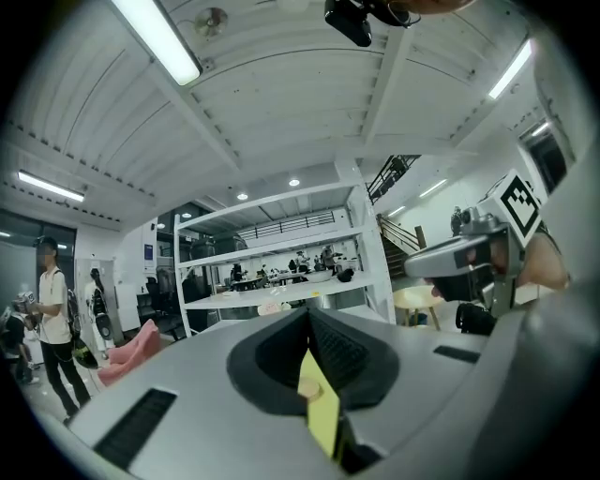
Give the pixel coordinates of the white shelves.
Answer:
(282, 280)

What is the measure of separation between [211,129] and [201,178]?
42.54 inches

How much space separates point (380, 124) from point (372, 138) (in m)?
0.26

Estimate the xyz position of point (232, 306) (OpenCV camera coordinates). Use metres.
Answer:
(-0.613, 0.584, 1.092)

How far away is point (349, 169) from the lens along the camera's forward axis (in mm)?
1798

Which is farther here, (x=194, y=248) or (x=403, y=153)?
(x=403, y=153)

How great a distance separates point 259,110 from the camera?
1.20 metres

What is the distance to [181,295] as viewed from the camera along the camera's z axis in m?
1.14

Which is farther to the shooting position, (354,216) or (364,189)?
(354,216)

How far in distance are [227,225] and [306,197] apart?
3.317 feet

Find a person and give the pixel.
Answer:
[55, 320]

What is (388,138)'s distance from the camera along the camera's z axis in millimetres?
1780

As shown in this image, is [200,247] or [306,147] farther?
[306,147]

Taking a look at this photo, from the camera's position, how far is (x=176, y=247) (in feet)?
3.97

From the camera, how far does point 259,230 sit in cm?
782.9

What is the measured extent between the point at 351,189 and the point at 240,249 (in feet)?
4.23

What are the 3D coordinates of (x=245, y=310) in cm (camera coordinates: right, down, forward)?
(-172.4, 215.9, 382.3)

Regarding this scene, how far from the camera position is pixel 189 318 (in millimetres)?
1491

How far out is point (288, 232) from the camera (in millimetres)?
7629
